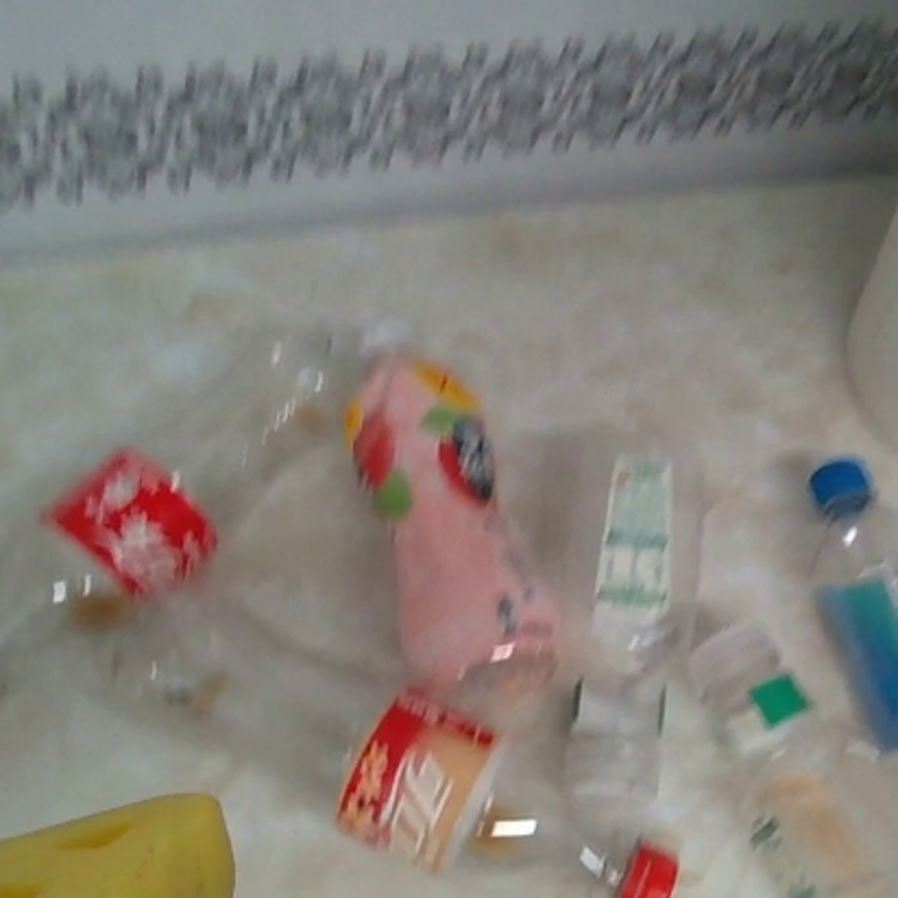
If things can only be pushed leftward in the camera's view, which of the pink bottle near (447, 545) or the green-and-white-labelled bottle near (637, 545) should be pushed to widen the gap between them? Answer: the pink bottle
If a card slides sideways across the lens and the green-and-white-labelled bottle near (637, 545) is still visible after the red-capped bottle near (476, 801) is hidden, which side did the card come from, right or left? Answer: left
Which of the green-and-white-labelled bottle near (637, 545) or the red-capped bottle near (476, 801) leaves more empty space between itself and the bottom of the image? Answer: the green-and-white-labelled bottle
